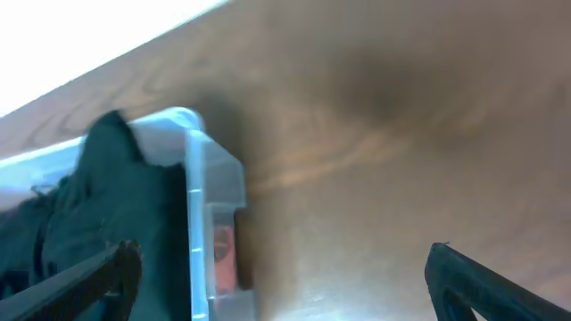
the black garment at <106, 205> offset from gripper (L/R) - 17.0 cm left
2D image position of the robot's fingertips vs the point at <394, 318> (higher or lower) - higher
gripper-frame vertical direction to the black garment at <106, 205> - down
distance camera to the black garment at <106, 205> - 27.5 cm
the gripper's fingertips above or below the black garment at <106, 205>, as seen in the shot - below
